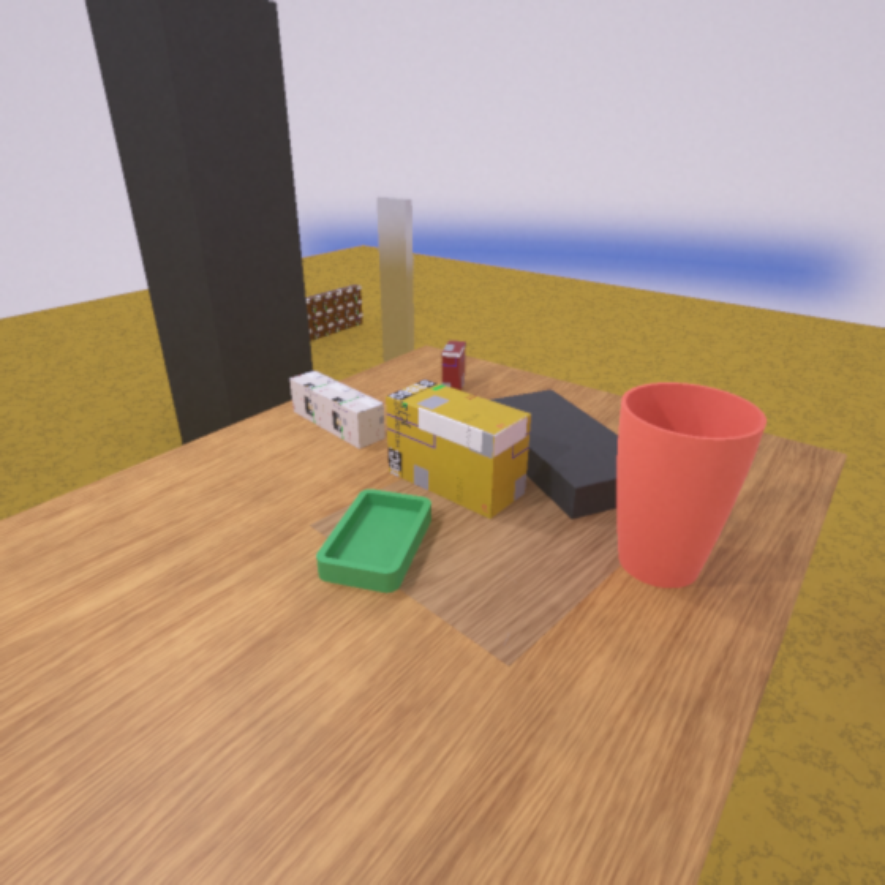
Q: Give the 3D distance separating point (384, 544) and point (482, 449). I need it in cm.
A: 11.8 centimeters
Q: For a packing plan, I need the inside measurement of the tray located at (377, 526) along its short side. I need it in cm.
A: 5.6 centimeters
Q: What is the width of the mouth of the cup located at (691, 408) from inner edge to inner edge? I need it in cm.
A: 9.2 centimeters
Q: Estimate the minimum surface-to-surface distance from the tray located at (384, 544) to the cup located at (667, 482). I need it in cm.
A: 16.1 centimeters
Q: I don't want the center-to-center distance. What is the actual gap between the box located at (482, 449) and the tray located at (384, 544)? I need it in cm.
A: 3.2 centimeters
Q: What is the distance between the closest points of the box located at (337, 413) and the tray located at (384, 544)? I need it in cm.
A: 11.6 centimeters
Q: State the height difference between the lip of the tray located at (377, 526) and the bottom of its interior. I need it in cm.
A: 1.3 centimeters
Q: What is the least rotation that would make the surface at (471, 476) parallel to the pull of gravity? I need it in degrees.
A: 0 deg
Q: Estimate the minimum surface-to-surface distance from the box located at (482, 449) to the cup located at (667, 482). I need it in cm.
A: 9.7 centimeters
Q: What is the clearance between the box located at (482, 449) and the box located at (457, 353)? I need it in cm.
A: 16.0 centimeters
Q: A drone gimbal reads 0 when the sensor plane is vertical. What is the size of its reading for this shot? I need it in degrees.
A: 28 deg
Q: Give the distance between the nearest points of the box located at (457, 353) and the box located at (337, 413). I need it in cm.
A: 13.5 centimeters
